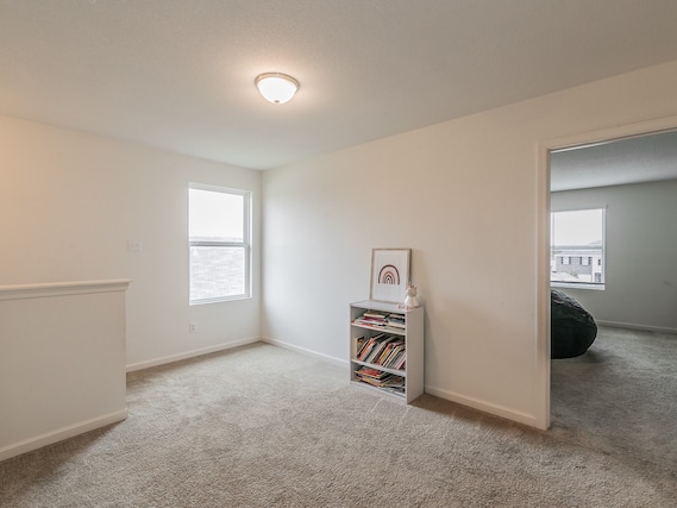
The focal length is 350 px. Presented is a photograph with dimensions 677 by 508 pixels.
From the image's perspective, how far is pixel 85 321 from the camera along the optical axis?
2.42 meters

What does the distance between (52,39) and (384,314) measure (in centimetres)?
294

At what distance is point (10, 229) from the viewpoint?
2894 mm

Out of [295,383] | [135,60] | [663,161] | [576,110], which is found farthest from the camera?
[663,161]

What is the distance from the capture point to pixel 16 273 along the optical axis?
293 cm

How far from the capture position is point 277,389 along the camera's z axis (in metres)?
3.15

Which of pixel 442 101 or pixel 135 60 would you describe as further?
pixel 442 101

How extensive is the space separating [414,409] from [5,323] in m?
2.85

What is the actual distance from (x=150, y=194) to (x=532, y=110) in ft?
12.0

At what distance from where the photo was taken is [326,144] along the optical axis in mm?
3642

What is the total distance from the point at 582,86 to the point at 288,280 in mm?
3423

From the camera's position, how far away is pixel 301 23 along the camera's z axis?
1705mm

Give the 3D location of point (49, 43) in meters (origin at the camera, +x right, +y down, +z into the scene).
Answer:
(-1.54, -1.12, 1.84)

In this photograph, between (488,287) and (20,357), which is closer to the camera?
(20,357)

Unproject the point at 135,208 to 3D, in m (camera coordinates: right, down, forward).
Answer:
(-2.12, -0.47, 3.62)

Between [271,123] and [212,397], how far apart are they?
2419 mm

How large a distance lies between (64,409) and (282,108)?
2631mm

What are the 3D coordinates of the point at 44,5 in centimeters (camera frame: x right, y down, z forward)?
(-133, -112, 156)

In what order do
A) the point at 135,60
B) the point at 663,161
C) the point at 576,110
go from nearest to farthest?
the point at 135,60
the point at 576,110
the point at 663,161

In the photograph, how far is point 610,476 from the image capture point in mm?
1975

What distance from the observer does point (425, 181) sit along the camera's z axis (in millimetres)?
3142

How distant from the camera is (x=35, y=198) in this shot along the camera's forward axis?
301 centimetres

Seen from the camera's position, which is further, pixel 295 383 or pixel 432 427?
pixel 295 383
